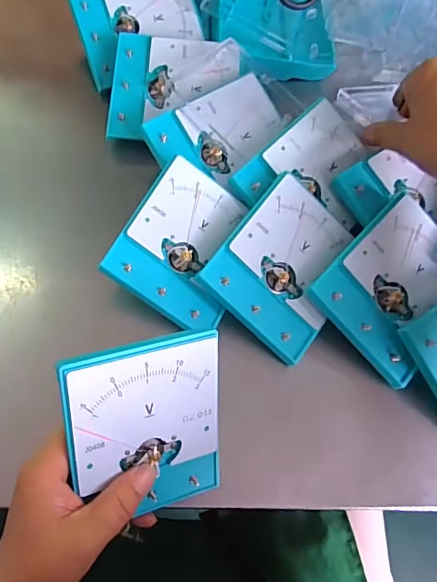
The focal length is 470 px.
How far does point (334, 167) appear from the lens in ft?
1.341

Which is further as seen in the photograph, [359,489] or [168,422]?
[359,489]

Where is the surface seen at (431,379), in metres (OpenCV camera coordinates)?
(0.143, 0.063, 0.354)

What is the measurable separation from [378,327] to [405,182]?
12.8 cm

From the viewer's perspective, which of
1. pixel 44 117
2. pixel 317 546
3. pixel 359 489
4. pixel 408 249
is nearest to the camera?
pixel 359 489

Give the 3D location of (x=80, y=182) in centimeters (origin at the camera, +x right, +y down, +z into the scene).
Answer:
(-12.4, -9.5, 40.6)

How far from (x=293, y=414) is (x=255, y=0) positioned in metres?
0.412

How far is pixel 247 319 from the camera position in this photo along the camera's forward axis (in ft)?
1.146

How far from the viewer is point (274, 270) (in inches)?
14.16

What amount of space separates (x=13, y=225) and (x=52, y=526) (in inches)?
9.45

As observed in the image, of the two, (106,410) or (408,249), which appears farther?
(408,249)

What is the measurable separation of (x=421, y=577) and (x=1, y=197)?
116.8 centimetres

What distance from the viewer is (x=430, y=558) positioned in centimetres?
109.7

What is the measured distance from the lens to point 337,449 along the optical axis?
34.4 cm

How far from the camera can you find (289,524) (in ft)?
1.761

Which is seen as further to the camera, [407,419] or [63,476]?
[407,419]

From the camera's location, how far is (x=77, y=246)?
378mm

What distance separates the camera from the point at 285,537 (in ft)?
1.700

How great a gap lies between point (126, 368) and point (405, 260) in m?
0.231

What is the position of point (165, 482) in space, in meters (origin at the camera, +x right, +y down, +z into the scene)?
(-0.035, 0.122, 0.292)

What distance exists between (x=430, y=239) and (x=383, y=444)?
15.5 centimetres

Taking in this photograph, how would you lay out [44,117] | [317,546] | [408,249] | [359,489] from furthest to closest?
[317,546]
[44,117]
[408,249]
[359,489]

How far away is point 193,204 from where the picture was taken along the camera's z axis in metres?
0.366
